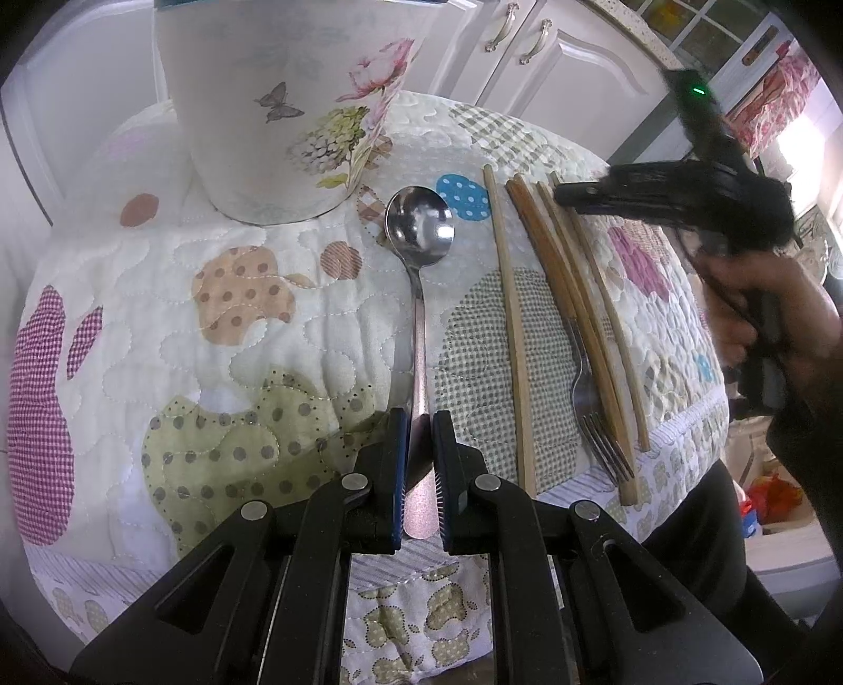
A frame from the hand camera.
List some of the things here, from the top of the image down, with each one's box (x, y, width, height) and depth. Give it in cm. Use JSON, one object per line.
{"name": "wooden chopstick", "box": [483, 164, 53, 333], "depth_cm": 13.3}
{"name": "wooden chopstick", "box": [538, 172, 113, 280], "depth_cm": 17.7}
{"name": "wooden chopstick", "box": [506, 174, 132, 332], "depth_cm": 18.3}
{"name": "metal spoon", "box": [385, 186, 69, 353], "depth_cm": 15.4}
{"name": "metal fork", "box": [563, 319, 72, 167], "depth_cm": 15.7}

